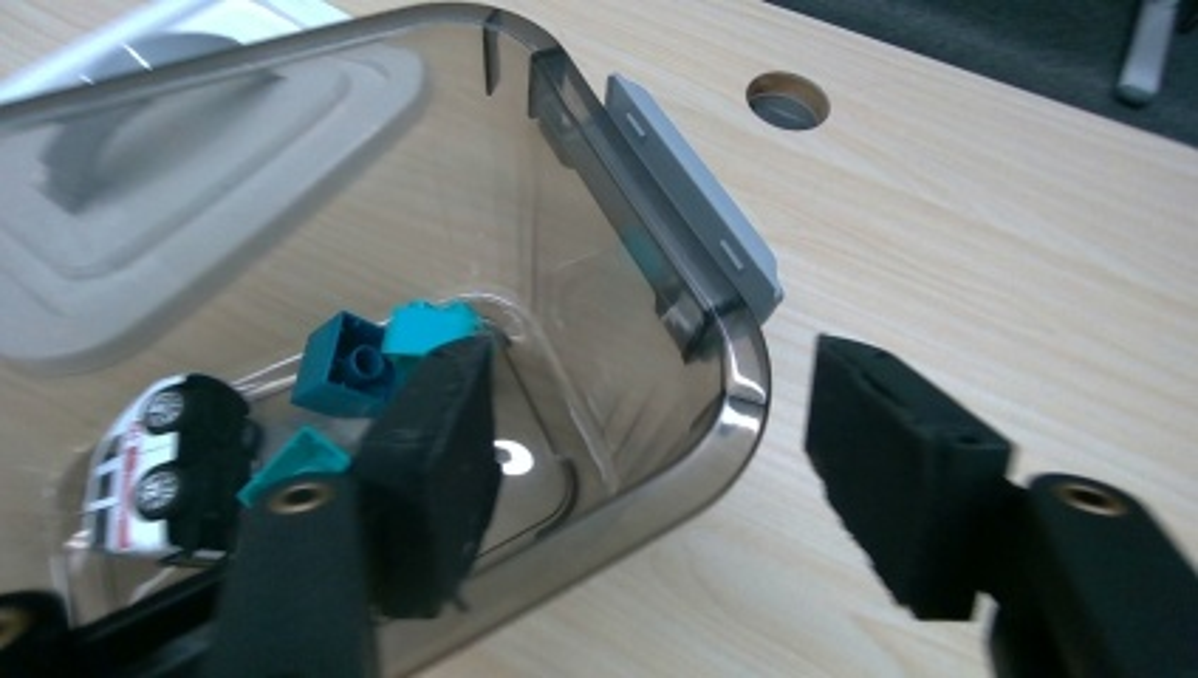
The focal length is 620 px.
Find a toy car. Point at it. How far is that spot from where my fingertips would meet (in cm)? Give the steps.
Where the fingertips would meet: at (646, 374), depth ≈ 11.2 cm
Toy car: at (176, 450), depth ≈ 19.7 cm
Forward = object depth − fingertip depth = 19.7 − 11.2 = 8.5 cm
Right of the fingertips ≈ -14.5 cm
Down from the fingertips ≈ 3.0 cm
Distance = √(forward² + right² + down²) = √(8.5² + (-14.5)² + 3.0²) = 17.1 cm
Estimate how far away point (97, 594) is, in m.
0.22
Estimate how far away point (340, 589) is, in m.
0.06
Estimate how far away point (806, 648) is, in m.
0.22
